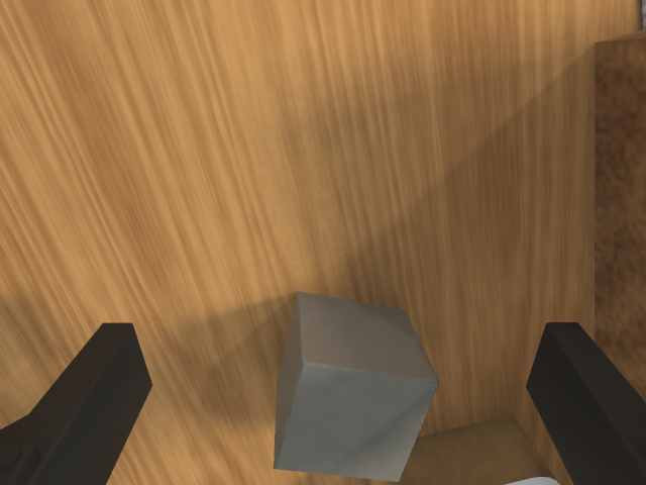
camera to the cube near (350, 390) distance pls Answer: around 11.6 cm
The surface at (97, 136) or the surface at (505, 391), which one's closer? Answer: the surface at (97, 136)
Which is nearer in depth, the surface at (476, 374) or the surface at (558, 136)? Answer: the surface at (558, 136)
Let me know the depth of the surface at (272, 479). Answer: around 18.0 cm
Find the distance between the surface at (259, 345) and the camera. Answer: around 15.4 cm
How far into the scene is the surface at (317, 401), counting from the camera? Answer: around 11.6 cm
